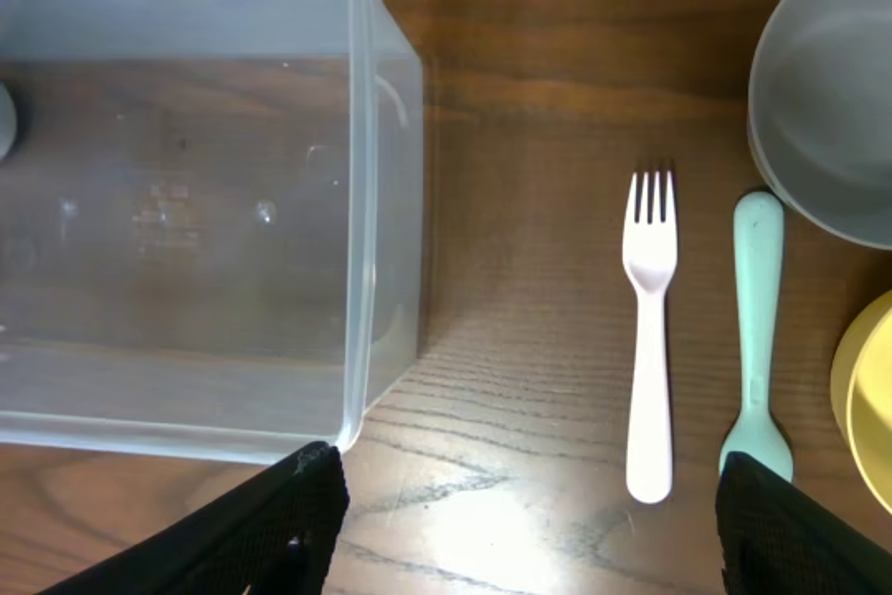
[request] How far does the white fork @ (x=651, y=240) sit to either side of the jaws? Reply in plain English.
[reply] Looks like 0.060 m right.
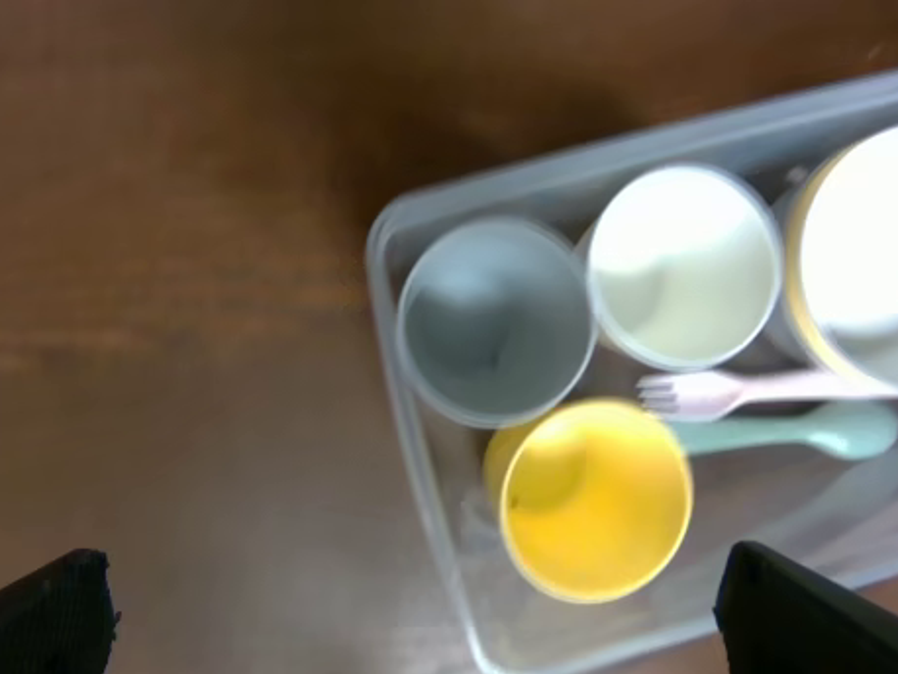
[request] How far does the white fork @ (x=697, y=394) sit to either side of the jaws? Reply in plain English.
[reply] Looks like 0.154 m right.
